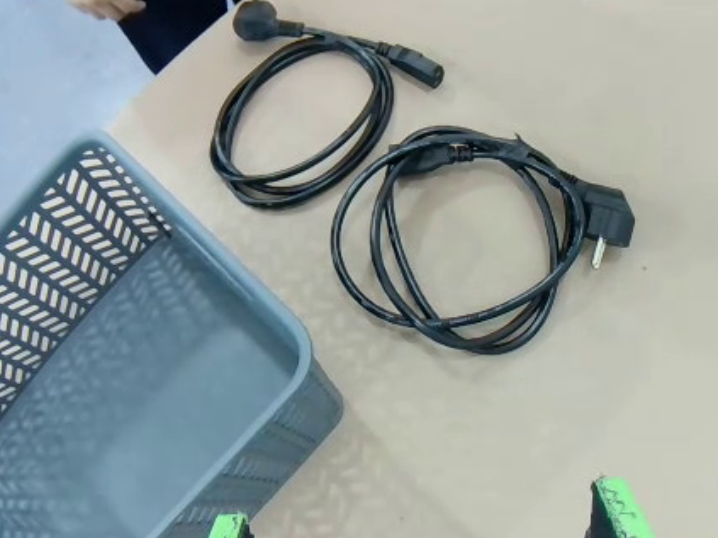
The z-distance from the camera to the spot at (508,274) is 40 centimetres.
In camera coordinates, the spot at (583,100) has a depth of 45 centimetres.
As the crow flies, the spot at (508,274) to the spot at (150,155) is 31 centimetres.
Looking at the spot at (426,78) and the spot at (370,362), the one further back is the spot at (426,78).
